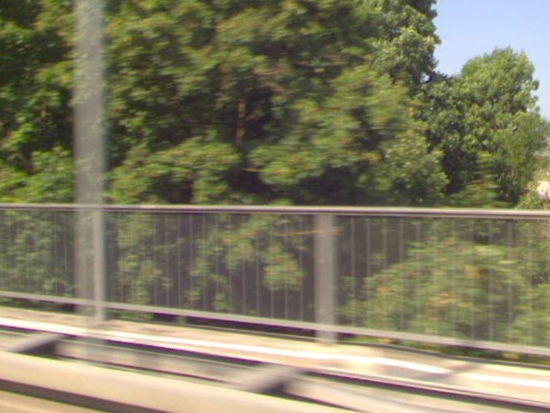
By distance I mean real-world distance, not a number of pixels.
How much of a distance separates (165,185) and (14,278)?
213 cm

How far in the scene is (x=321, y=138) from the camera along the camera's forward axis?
11325 mm

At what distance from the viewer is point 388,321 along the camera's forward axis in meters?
9.48

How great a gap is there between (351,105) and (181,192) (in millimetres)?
2825

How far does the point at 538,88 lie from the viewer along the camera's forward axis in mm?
63079

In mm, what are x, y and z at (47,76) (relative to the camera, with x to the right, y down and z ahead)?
(-3550, -1956, 12800)

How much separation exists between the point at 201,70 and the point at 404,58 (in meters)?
35.7

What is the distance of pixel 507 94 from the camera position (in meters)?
61.4

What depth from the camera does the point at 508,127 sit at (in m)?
59.8

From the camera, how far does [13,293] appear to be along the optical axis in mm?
9777

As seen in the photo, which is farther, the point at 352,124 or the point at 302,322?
the point at 302,322

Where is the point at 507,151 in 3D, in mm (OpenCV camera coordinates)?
(17777, -3994, 60464)

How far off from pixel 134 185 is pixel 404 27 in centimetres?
3742

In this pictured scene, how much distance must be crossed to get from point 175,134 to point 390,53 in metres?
33.1

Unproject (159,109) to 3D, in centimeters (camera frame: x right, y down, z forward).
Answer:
(-166, -136, 1185)

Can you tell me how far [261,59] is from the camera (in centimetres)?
1287

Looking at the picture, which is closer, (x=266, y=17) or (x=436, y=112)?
(x=266, y=17)

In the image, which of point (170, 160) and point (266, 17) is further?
point (266, 17)

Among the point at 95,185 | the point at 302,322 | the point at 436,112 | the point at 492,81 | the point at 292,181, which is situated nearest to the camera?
the point at 95,185

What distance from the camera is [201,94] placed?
11460mm

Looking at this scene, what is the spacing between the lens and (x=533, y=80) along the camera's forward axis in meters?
62.0

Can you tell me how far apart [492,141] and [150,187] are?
55263mm

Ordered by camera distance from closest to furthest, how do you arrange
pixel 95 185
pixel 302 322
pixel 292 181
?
1. pixel 95 185
2. pixel 292 181
3. pixel 302 322
